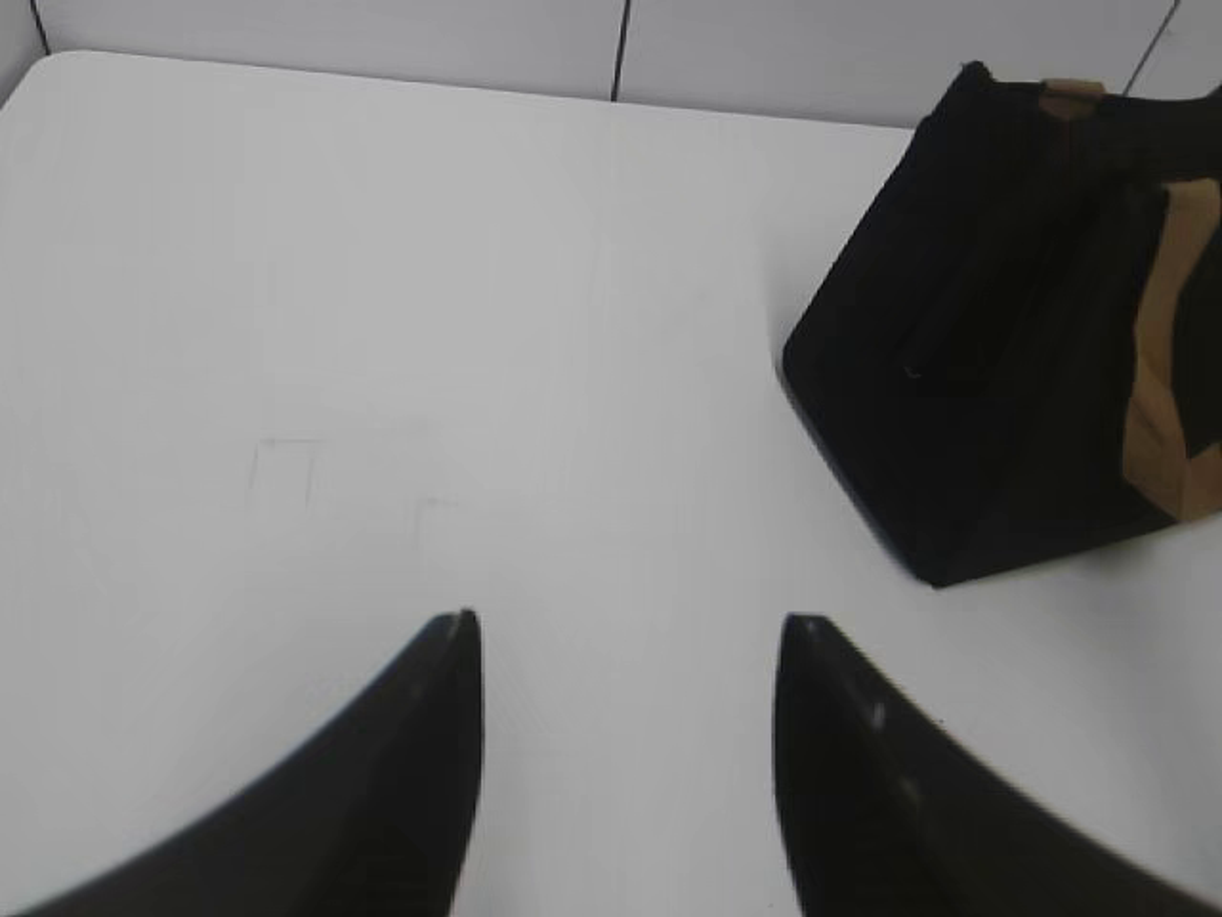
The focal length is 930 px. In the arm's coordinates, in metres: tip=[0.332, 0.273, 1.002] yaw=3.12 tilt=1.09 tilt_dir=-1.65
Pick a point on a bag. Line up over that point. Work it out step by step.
Bag: pixel (1037, 247)
Where the gripper would land: below the image
Offset right in the image ≈ 0.151 m
Offset up in the image ≈ 0.211 m
Image right, in the arm's axes = (cos(yaw), sin(yaw)) = (cos(3.12), sin(3.12)) = (-1.000, 0.022)
Image up, in the arm's axes = (-sin(yaw), cos(yaw)) = (-0.022, -1.000)
Move = offset right · image right + offset up · image up = 0.151 · (-1.000, 0.022) + 0.211 · (-0.022, -1.000) = (-0.156, -0.208) m
Target = tip + move = (0.332, 0.273) + (-0.156, -0.208) = (0.176, 0.065) m
Distance to move = √((-0.156)² + (-0.208)²) = 0.260 m
Lined up to begin with (within 0.02 m)? 0.260 ≥ 0.02, so no
